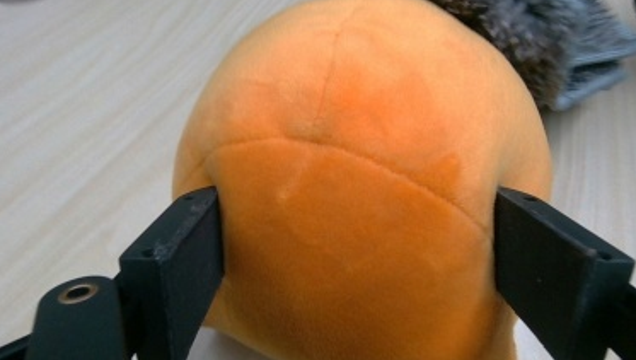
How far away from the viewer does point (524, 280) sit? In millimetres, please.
Around 78 mm.
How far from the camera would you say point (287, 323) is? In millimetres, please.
87 mm from the camera.
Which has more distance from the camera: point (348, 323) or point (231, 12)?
That's point (231, 12).
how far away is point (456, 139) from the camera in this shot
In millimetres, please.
It's 82 mm away.
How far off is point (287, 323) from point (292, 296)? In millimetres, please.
About 8 mm apart.
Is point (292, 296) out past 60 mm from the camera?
yes
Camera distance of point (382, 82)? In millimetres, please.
Looks like 82 mm.
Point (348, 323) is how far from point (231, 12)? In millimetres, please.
296 mm
